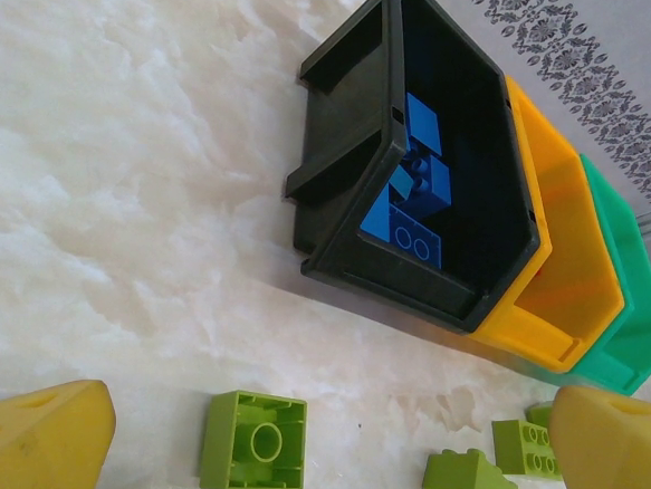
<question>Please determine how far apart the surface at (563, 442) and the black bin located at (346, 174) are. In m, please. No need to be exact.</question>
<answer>0.14 m</answer>
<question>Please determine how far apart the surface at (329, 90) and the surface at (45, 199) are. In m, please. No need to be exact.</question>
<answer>0.16 m</answer>
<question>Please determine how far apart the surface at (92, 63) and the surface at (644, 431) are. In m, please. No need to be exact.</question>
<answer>0.22 m</answer>
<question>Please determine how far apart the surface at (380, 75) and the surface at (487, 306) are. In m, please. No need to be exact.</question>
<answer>0.14 m</answer>
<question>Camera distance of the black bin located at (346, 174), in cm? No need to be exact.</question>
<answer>20 cm</answer>
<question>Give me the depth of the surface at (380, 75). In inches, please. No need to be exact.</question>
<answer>8 in</answer>
